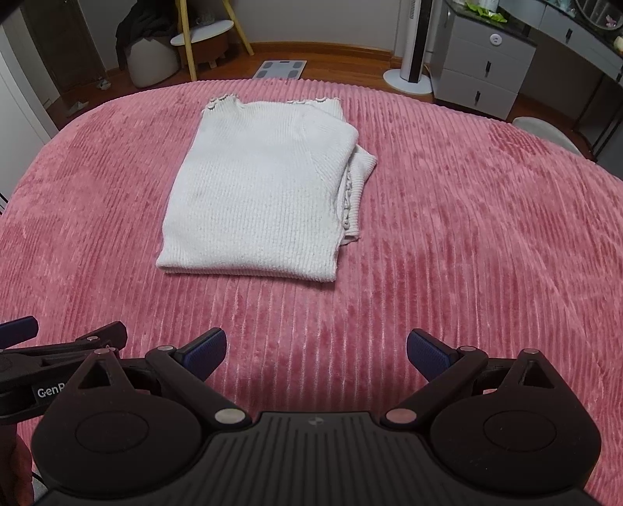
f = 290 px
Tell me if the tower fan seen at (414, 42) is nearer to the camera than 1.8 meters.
yes
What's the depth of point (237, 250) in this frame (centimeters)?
26.4
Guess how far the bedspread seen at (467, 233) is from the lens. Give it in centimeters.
30.4
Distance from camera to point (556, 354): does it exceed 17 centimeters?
yes
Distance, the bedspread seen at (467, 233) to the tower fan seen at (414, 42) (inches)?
54.1
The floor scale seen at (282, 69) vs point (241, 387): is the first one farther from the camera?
yes
